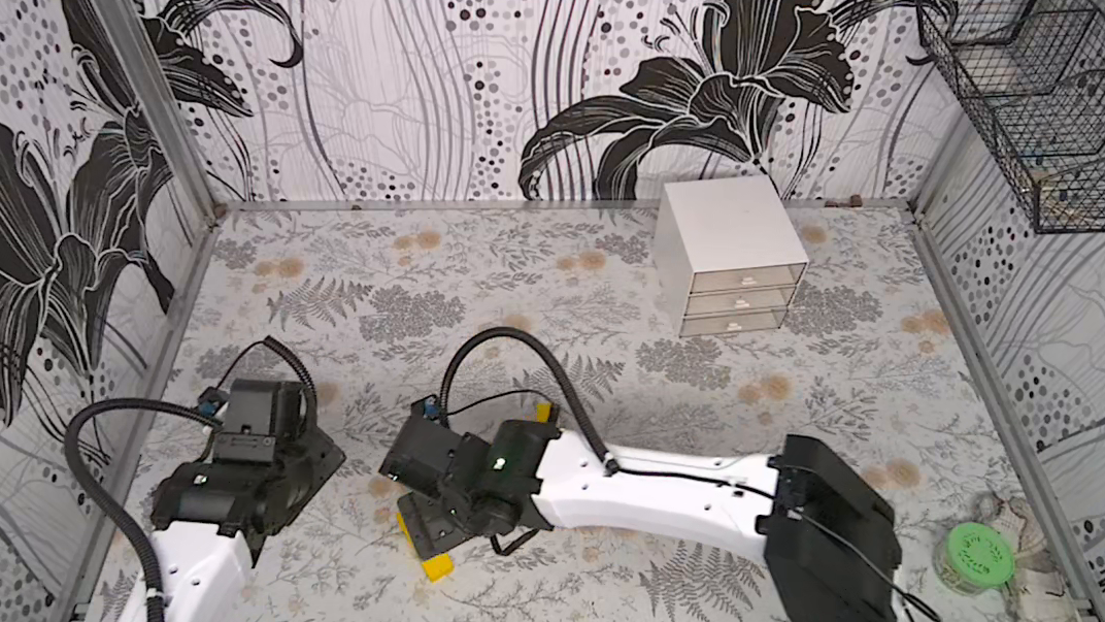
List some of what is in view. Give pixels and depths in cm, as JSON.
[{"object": "green round lid container", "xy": [971, 557], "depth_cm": 82.1}, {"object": "white mini drawer cabinet", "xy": [731, 258], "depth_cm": 97.8}, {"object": "crumpled beige cloth", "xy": [1041, 596], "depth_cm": 80.8}, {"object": "black wire basket", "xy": [1091, 98], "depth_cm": 90.4}]
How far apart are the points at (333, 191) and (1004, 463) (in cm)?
104.6
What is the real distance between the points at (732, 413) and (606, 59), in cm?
52.1
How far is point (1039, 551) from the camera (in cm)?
83.9
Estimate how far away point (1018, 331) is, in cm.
104.8
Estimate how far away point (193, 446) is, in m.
0.97
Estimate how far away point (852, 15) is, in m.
1.02
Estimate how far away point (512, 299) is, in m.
1.12
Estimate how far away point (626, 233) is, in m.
1.20
